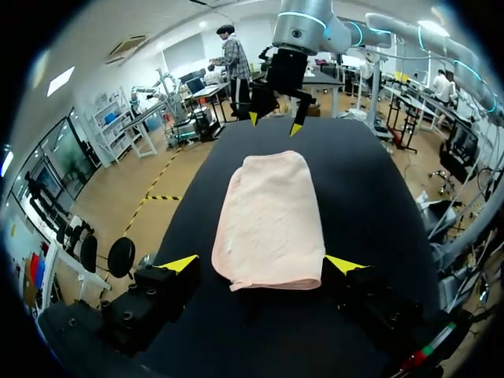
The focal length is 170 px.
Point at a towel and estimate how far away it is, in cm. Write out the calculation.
Location: (272, 217)
Edge pixels: (218, 221), (320, 220)
Span in the image = √((320 - 218)² + (221 - 220)²) = 102 px
Actual span ≈ 21.9 cm
Distance from the camera = focal length × actual span / span in the image = 170 × 21.9 / 102 = 36.5 cm
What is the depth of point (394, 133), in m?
1.733
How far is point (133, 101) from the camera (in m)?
1.601
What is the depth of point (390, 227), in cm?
29.1
